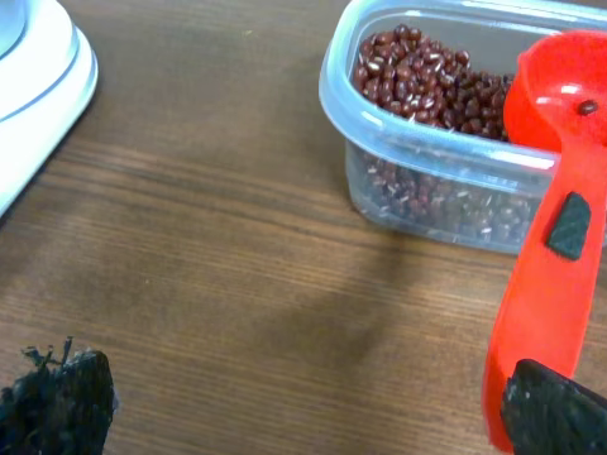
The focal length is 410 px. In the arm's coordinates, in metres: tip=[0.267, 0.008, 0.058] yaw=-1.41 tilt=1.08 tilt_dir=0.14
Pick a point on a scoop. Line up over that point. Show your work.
Scoop: pixel (601, 105)
Where the gripper would land: (305, 436)
Offset right in the image ≈ 0.122 m
Offset up in the image ≈ 0.118 m
Image right, in the arm's axes = (cos(yaw), sin(yaw)) = (cos(-1.41), sin(-1.41)) = (0.160, -0.987)
Image up, in the arm's axes = (-sin(yaw), cos(yaw)) = (0.987, 0.160)
Move = offset right × image right + offset up × image up = 0.122 × (0.160, -0.987) + 0.118 × (0.987, 0.160) = (0.136, -0.102) m
Target = tip + move = (0.267, 0.008) + (0.136, -0.102) = (0.403, -0.094) m
Distance to move = √(0.136² + (-0.102)²) = 0.170 m
Lined up already (within 0.02 m)? 0.170 ≥ 0.02, so no
